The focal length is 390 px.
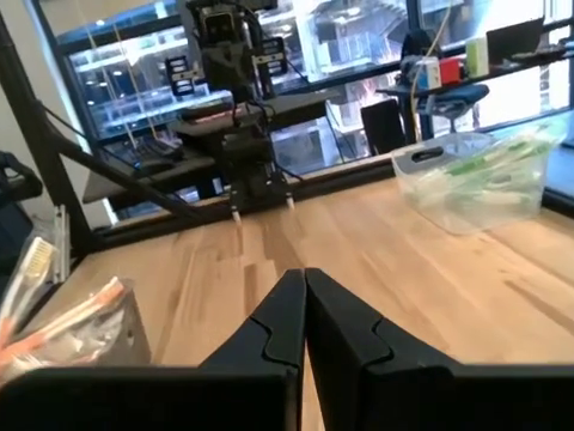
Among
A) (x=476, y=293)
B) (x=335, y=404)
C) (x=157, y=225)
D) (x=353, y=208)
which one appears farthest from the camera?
(x=157, y=225)

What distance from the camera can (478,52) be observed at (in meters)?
2.274

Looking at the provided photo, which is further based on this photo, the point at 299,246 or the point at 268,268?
the point at 299,246

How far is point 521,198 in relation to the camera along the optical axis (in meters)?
0.503

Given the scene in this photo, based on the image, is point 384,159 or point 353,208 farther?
point 384,159

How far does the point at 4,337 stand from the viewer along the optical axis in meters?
0.292

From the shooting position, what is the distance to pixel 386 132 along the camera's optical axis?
3.640m

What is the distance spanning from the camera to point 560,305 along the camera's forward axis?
345 millimetres

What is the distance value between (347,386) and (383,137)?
3.780 metres

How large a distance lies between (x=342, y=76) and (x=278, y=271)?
11.617 feet

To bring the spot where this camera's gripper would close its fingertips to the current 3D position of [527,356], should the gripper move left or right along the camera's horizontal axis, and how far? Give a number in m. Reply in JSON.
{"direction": "right", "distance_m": 0.180}

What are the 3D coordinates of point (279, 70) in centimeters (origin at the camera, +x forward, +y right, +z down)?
(61.8, -1.3, -23.3)

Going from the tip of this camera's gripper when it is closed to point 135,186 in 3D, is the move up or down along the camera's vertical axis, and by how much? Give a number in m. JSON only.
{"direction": "up", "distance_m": 0.074}

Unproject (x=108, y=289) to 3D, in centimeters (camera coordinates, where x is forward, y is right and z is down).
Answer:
(36.7, -17.4, 7.2)

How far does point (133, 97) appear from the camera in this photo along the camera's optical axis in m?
3.535

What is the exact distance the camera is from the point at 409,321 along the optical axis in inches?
14.53

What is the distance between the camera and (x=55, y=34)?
3275mm

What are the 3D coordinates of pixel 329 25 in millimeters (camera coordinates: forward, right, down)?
(3562, 389, -1749)

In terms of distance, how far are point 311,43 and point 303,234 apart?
341.7 centimetres

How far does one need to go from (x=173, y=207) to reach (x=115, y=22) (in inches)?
131.21

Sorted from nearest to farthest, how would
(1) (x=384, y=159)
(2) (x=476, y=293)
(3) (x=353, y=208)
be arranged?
(2) (x=476, y=293), (3) (x=353, y=208), (1) (x=384, y=159)

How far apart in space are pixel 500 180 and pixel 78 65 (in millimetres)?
3865

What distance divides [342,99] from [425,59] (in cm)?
144.6

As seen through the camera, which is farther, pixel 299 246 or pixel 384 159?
pixel 384 159

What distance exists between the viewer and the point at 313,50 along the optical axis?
3.633 metres

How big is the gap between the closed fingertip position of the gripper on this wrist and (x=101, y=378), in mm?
80

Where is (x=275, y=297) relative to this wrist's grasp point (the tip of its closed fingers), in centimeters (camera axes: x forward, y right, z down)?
(-2.6, -0.9, -0.1)
